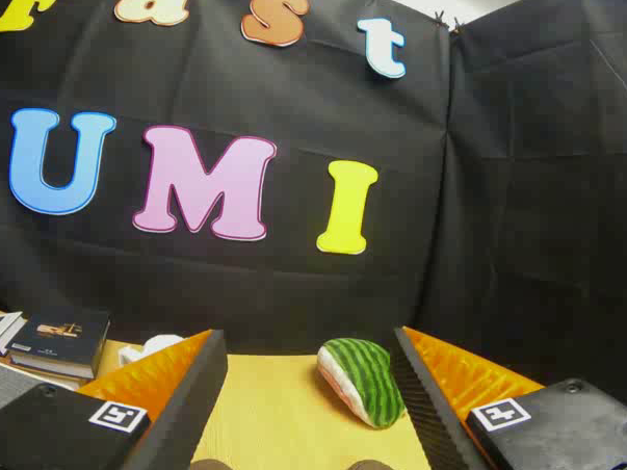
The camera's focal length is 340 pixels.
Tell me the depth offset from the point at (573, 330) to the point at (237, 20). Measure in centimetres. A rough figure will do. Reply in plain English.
Roughly 18 cm.

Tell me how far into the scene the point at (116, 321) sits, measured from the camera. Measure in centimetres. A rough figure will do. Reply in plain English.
81 cm or so.

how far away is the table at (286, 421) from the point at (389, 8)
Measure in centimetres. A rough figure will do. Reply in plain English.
roughly 153 cm

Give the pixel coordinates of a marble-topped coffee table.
I can't see the marble-topped coffee table here.

